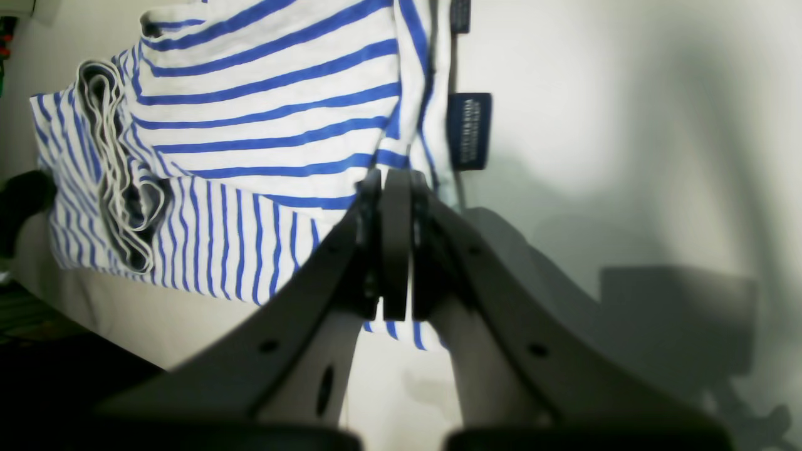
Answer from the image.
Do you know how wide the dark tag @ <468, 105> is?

about 0.7 in

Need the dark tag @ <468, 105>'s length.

about 1.3 in

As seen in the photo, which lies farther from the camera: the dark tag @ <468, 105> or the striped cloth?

the striped cloth

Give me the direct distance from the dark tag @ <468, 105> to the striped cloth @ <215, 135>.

about 6.9 in

